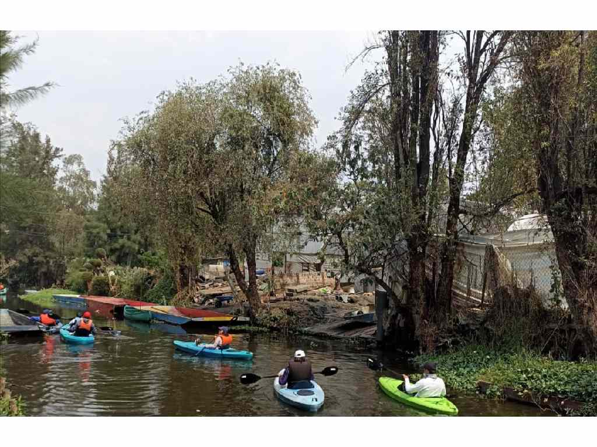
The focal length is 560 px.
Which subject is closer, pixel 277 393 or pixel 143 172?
pixel 277 393

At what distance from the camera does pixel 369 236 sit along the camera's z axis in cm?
1559

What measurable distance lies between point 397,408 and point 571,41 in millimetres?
9017

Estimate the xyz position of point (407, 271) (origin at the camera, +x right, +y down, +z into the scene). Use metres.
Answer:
(3.51, 1.54, 17.97)

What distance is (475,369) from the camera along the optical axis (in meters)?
14.0

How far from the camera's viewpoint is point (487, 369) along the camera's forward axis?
44.3 feet

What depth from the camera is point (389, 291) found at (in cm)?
1755

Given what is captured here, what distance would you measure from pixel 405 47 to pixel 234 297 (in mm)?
16018

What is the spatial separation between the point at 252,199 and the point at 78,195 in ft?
110

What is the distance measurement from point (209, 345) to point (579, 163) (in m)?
11.6

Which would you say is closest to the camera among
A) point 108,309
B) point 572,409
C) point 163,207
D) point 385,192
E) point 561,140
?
point 572,409

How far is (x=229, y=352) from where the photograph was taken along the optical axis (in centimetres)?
1719

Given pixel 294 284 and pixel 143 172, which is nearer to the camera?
pixel 143 172

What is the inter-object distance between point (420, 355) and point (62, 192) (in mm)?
37007

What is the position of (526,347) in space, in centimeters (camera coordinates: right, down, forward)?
(564, 307, 1384)

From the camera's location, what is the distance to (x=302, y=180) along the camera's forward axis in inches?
775

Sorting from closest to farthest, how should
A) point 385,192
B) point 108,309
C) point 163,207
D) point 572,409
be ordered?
1. point 572,409
2. point 385,192
3. point 163,207
4. point 108,309

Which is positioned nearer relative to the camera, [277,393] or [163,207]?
[277,393]

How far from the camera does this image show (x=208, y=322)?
25.1m

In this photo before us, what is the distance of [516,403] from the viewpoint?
11836 millimetres

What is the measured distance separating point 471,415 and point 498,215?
654 cm

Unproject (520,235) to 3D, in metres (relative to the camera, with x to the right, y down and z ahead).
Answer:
(6.28, 0.35, 15.80)

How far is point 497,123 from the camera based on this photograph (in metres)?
14.2
